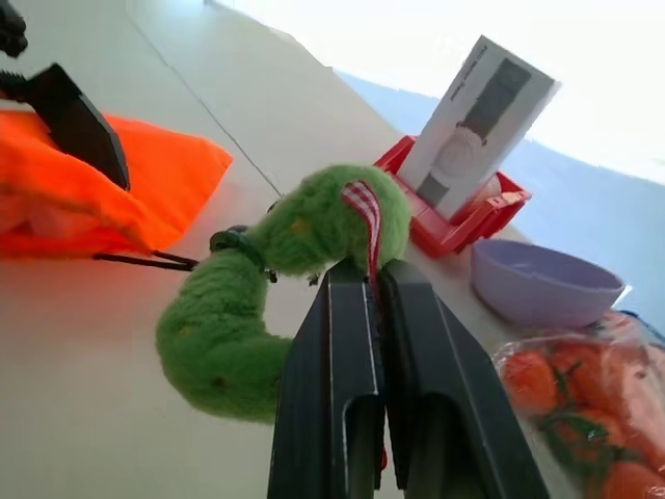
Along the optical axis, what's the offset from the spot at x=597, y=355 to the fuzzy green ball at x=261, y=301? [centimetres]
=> About -18.6 centimetres
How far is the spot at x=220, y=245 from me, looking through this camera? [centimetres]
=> About 11.5 centimetres
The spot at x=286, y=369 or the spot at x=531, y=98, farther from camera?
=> The spot at x=531, y=98
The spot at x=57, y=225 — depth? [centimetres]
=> About 21.1 centimetres
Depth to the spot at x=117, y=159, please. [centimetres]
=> About 22.3 centimetres
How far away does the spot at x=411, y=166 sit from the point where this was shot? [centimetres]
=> About 44.0 centimetres
